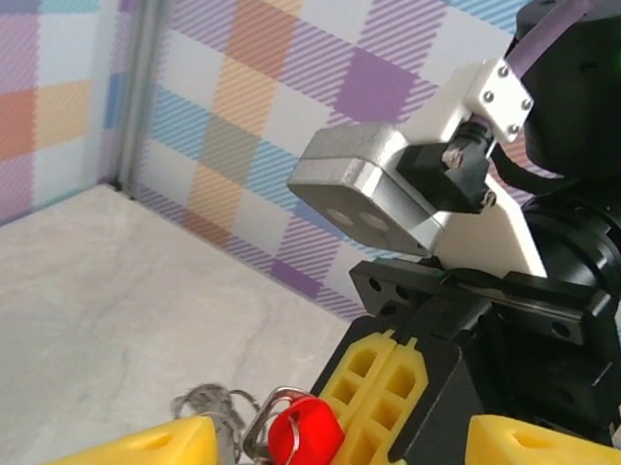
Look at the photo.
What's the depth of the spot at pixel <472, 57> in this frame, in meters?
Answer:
Depth: 0.606 meters.
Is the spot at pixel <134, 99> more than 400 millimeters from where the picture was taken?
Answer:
yes
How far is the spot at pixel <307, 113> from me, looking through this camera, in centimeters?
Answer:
Roughly 71.7 centimeters from the viewpoint.
